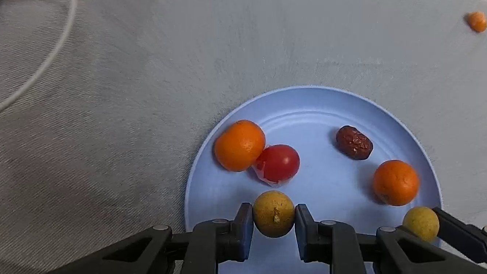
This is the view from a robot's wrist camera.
Query: Is the dark red date less broad than 0.41 inches? Return a boolean.
Result: false
Query: Relative to where the yellow-brown round fruit located at (274, 219) is, is the blue plate located at (313, 105) closer to the lens or farther from it?
Result: farther
Query: Should the dark red date be slid right or left to be centred horizontally, assuming the camera doesn't move?
Result: left
Query: Is the dark red date a place that the yellow-brown round fruit located at (274, 219) reaches by moving closer to the camera or farther from the camera?
Result: farther
Query: what move in the camera's directions, left/right, up/down and forward/back, gets the blue plate located at (313, 105) to where the red tomato located at (278, 162) is?
Result: left 1.2 inches; down 1.8 inches; back 1.6 inches
Query: To head to the yellow-brown round fruit located at (274, 219), should the blue plate located at (313, 105) move down or up in the image?
Result: down
